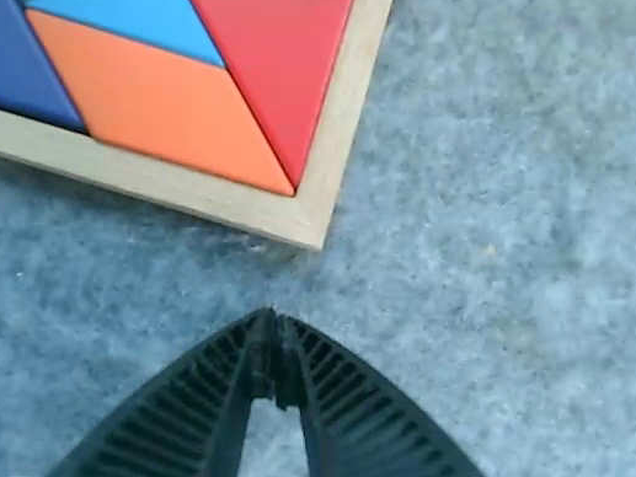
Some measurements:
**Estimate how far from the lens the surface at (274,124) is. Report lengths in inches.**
5.1 in

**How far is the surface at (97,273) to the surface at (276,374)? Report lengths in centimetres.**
4.9 cm

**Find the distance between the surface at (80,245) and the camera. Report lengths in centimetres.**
13.0 cm

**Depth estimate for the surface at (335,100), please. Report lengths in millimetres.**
134 mm

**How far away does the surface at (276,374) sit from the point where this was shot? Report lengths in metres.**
0.116 m

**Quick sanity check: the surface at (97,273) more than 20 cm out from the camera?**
no

